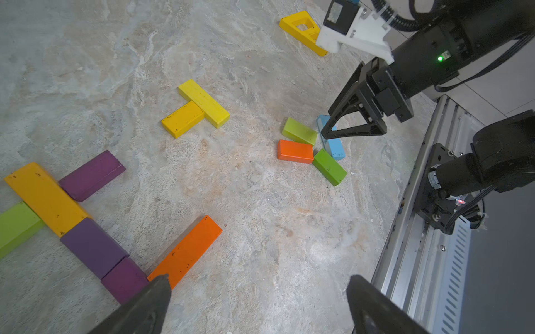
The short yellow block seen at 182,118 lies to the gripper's left.
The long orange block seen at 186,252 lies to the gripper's left.
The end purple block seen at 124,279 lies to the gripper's left.
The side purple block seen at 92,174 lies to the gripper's left.
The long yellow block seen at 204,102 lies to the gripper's left.
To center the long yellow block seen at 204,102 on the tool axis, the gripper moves 0.089 m left and 0.050 m up.
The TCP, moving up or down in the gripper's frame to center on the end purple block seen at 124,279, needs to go 0.088 m down.
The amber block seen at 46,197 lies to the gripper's left.
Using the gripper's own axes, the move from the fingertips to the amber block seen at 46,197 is 0.229 m left, 0.022 m down and 0.106 m forward.
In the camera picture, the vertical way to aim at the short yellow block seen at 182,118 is up.
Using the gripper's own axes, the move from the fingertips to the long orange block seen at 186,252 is 0.084 m left, 0.083 m down and 0.093 m forward.
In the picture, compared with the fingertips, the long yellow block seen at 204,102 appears higher.
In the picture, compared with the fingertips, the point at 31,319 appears lower.
